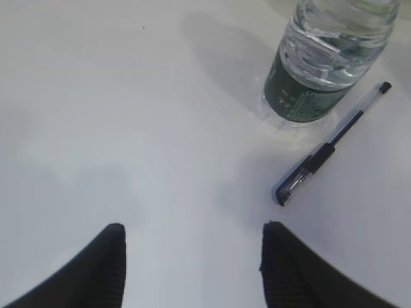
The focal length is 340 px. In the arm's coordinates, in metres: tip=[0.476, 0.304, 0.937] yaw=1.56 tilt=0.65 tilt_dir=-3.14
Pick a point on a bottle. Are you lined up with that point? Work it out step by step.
Bottle: at (327, 63)
Going straight down, the gripper lands at: (191, 253)
Error right in the picture ≈ 0.079 m
Error up in the picture ≈ 0.109 m
Picture right, in the arm's axes = (cos(yaw), sin(yaw)) = (cos(1.56), sin(1.56)) = (0.011, 1.000)
Picture up, in the arm's axes = (-sin(yaw), cos(yaw)) = (-1.000, 0.011)
Move = error right * picture right + error up * picture up = 0.079 * (0.011, 1.000) + 0.109 * (-1.000, 0.011) = (-0.108, 0.080) m
Goal = tip + move = (0.476, 0.304) + (-0.108, 0.080) = (0.368, 0.384) m
Length of the move = sqrt((-0.108)^2 + 0.080^2) = 0.134 m
Lined up (within 0.02 m)? 0.134 >= 0.02, so no
